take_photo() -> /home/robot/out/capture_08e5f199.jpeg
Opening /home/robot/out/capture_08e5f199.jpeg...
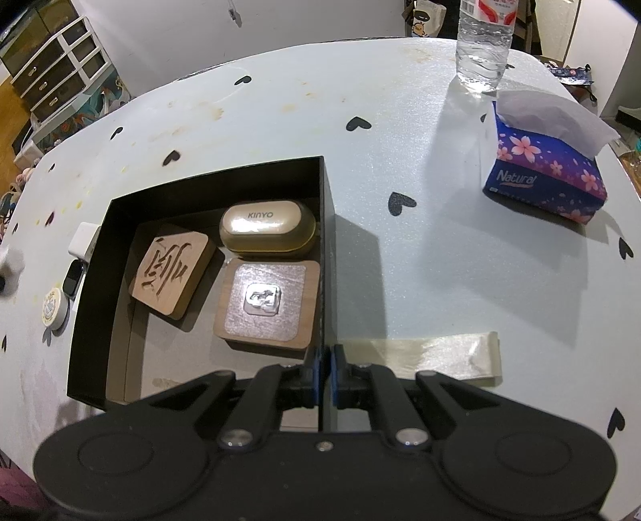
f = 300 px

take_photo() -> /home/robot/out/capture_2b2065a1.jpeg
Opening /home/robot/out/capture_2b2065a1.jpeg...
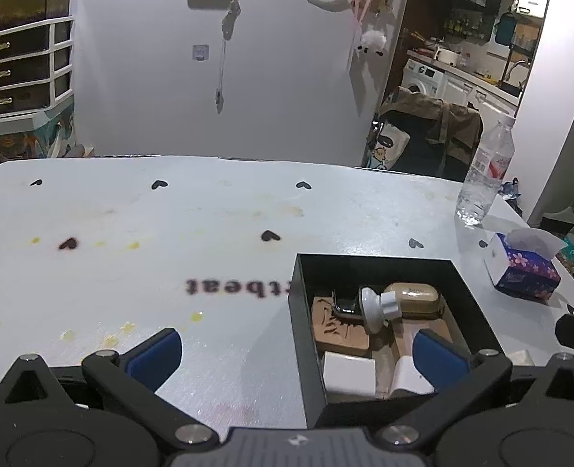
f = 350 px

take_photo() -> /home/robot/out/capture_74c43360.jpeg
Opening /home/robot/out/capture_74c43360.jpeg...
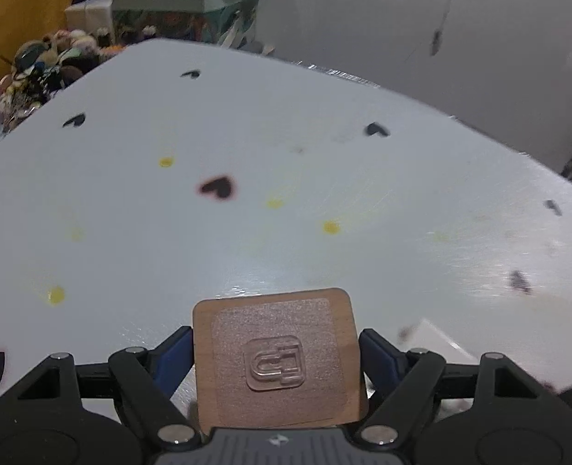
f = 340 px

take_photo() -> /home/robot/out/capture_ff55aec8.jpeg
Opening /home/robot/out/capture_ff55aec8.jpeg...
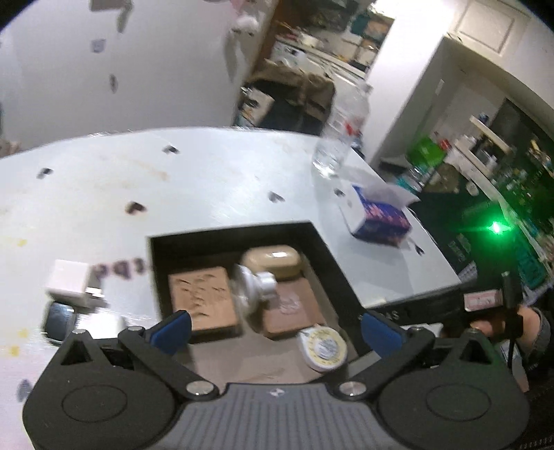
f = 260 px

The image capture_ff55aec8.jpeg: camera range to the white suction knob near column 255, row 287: 0.25 m.
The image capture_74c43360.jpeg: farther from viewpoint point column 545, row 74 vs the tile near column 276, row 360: Point column 545, row 74.
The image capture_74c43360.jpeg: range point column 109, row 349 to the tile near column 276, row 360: 0.13 m.
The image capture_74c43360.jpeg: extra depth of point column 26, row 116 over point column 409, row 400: 0.51 m.
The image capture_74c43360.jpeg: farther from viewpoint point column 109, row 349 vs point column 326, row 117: Point column 326, row 117.
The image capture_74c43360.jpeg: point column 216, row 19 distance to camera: 0.74 m.
